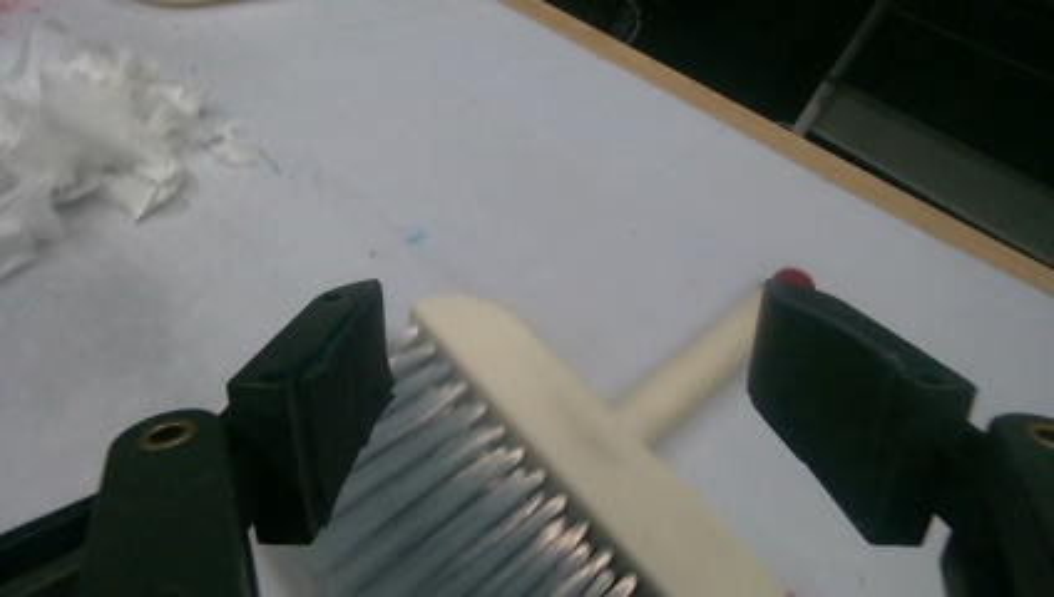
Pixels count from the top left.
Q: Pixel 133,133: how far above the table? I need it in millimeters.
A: 17 mm
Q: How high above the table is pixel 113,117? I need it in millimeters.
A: 25 mm
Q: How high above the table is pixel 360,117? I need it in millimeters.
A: 0 mm
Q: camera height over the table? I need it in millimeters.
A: 171 mm
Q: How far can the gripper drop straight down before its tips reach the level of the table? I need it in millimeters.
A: 87 mm
